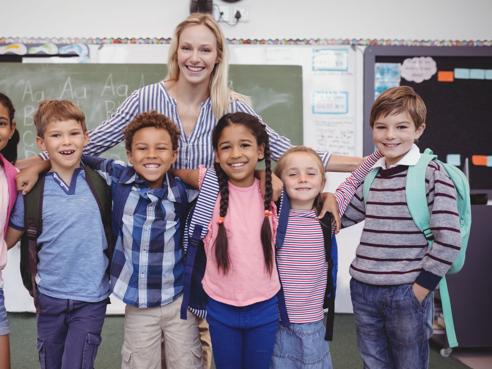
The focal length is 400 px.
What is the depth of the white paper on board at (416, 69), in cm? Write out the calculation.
Edge pixels: (400, 69), (437, 69)
Real size ≈ 29.6 cm
Apparent size = 437 - 400 = 37 px
Distance from the camera = focal length × real size / apparent size = 400 × 29.6 / 37 = 320.0 cm
